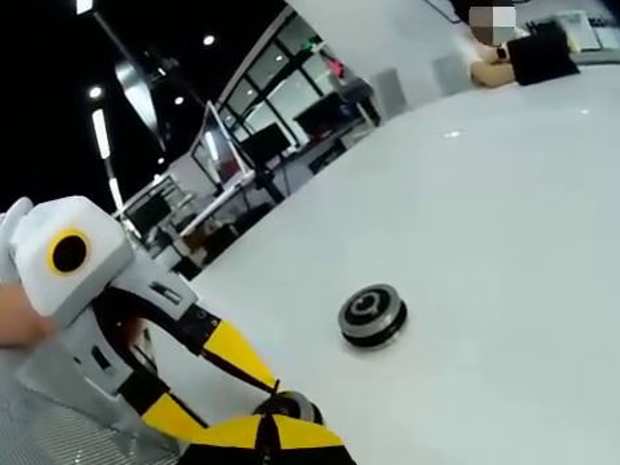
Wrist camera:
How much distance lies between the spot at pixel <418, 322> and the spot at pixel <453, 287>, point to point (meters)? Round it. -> 0.03 meters
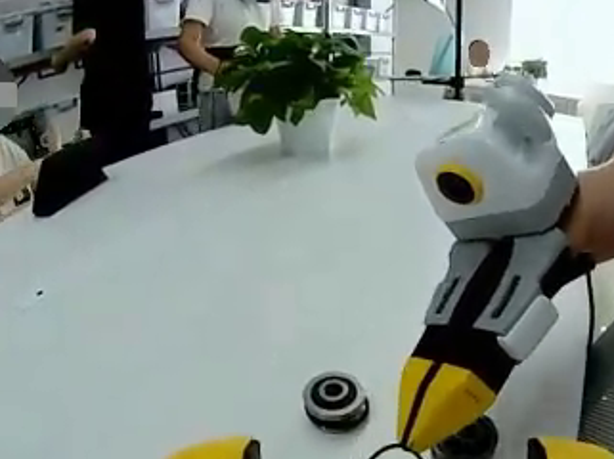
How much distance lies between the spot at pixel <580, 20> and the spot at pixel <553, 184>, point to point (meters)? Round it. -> 5.66 meters
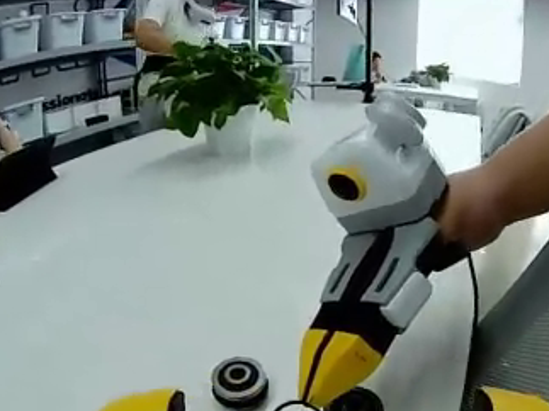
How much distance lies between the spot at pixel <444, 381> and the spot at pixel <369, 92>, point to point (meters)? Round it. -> 2.10 meters
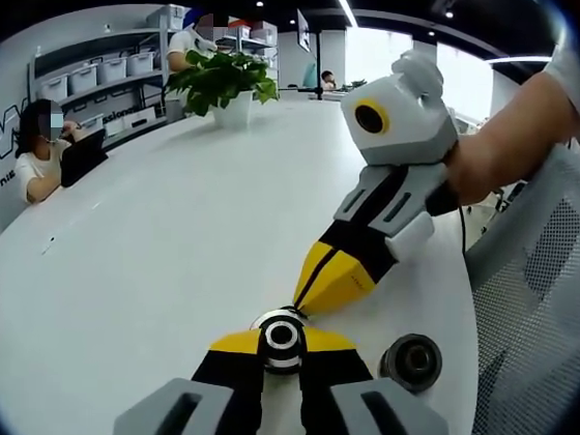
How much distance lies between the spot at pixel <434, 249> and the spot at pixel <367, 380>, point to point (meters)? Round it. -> 0.20 meters
